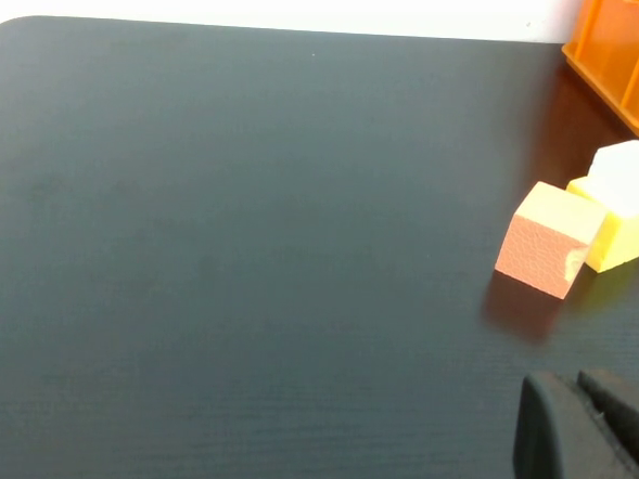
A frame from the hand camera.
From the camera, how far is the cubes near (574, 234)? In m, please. Depth: 0.310 m.
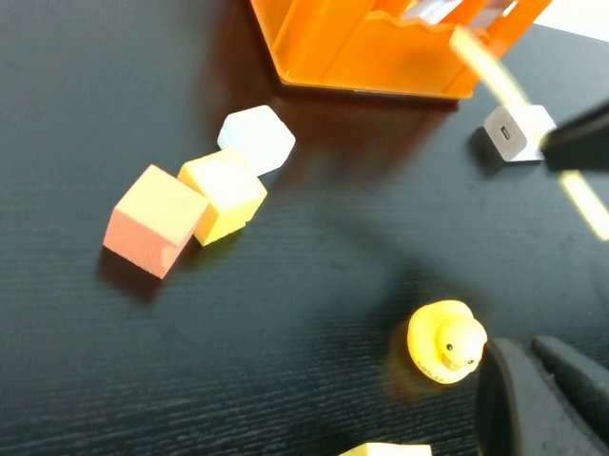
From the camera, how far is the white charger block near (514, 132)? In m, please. Depth: 0.513 m.
